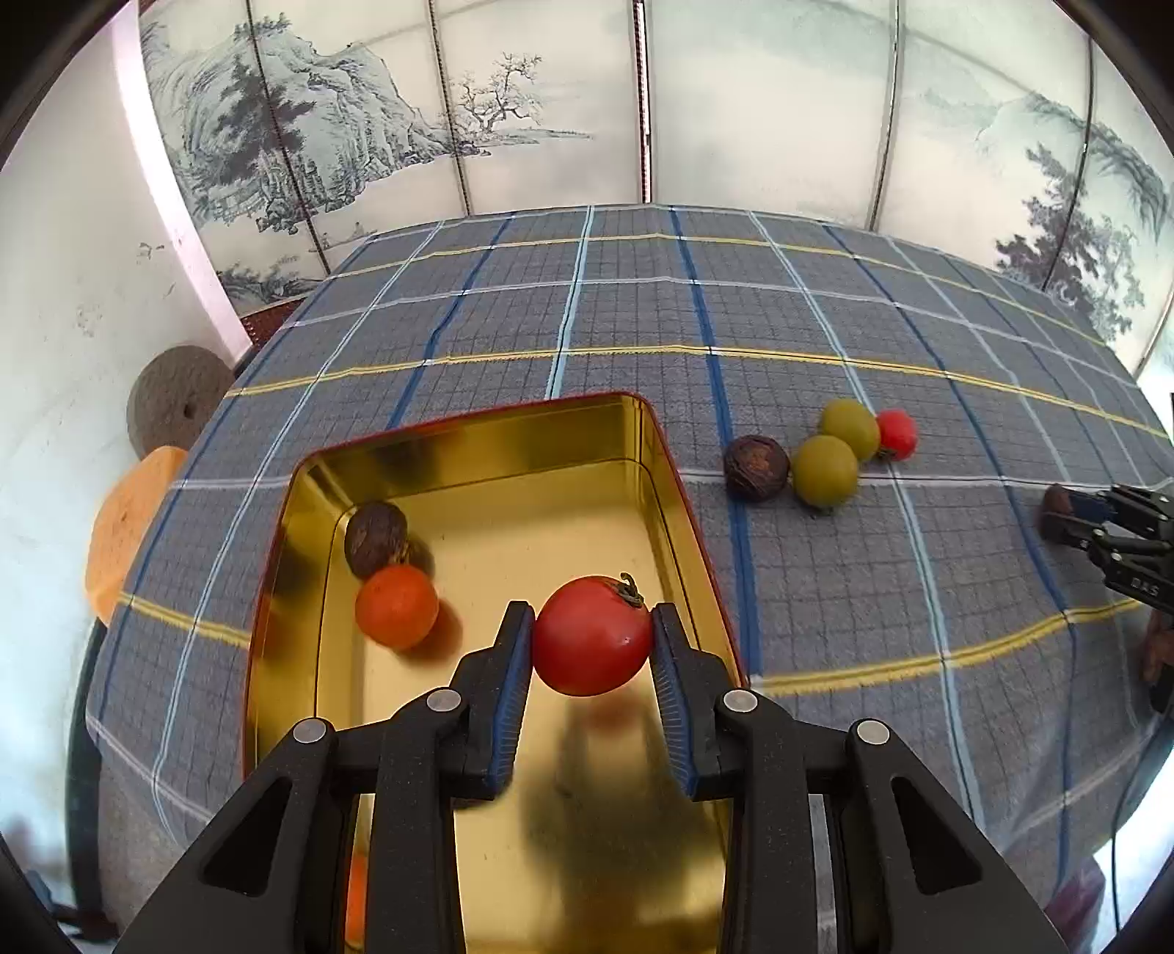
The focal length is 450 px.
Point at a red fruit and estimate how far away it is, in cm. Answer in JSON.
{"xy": [593, 630], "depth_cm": 10.2}
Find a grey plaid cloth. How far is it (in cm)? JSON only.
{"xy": [923, 607], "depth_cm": 17.4}
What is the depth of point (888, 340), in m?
0.300
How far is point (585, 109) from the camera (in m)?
0.645
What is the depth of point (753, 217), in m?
0.468
